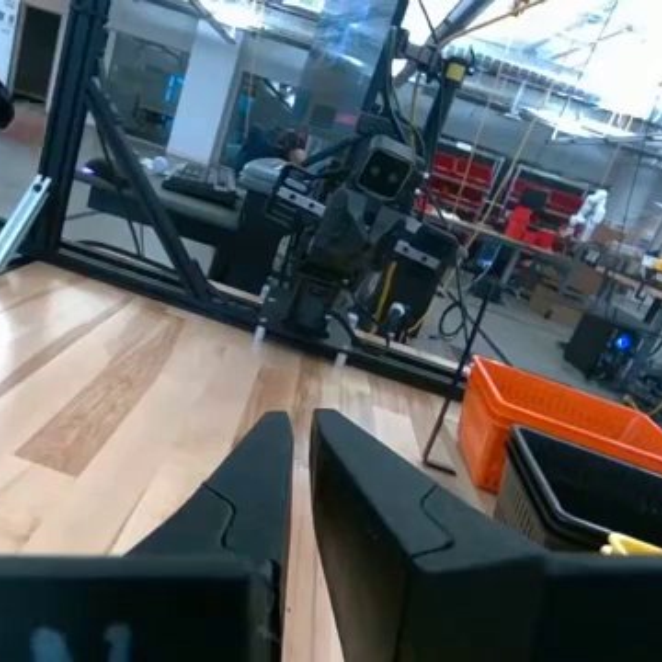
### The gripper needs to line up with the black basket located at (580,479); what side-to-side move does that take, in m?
0.216 m right to line up with the black basket located at (580,479).

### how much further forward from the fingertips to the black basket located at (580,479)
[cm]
I'd say 24.2 cm.

